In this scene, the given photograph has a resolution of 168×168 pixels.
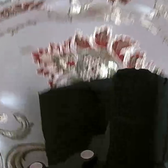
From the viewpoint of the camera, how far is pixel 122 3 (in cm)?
42.0

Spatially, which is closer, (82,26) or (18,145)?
(18,145)

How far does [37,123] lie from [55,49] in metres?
0.097

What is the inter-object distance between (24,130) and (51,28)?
0.153m

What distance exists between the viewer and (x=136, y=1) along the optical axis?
1.365 ft

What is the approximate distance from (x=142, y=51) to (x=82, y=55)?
9.3cm

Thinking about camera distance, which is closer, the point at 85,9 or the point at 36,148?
the point at 36,148

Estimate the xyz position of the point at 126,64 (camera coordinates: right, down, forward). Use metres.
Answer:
(0.055, -0.026, 0.216)

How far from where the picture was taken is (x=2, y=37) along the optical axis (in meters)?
0.228

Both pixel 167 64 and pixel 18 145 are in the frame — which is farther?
pixel 167 64

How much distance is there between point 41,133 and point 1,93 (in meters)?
0.065

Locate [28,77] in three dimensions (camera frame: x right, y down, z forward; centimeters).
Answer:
(-6.4, -0.6, 18.5)

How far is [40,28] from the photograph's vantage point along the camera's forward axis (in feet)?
0.780

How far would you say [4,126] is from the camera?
0.500ft

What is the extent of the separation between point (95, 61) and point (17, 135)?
0.416 feet

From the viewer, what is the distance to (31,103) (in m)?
0.170

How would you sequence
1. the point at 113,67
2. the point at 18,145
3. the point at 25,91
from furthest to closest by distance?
the point at 113,67
the point at 25,91
the point at 18,145

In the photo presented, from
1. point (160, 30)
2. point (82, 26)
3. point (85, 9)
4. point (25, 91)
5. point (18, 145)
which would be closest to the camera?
point (18, 145)

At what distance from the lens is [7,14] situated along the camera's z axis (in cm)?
38.7

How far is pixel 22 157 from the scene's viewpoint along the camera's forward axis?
0.138 m

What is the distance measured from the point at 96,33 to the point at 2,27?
0.165 metres

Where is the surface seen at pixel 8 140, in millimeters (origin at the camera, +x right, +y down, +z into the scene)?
(-75, 52, 144)

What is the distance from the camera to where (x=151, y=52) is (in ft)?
0.797
